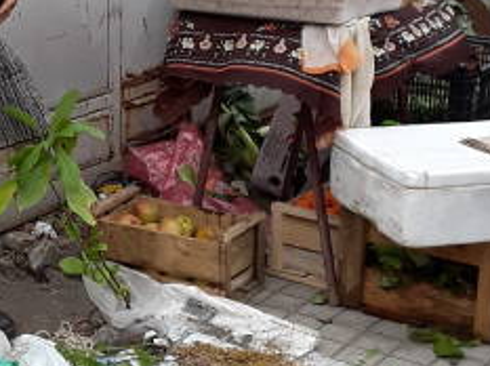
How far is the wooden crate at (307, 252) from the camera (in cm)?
478.5
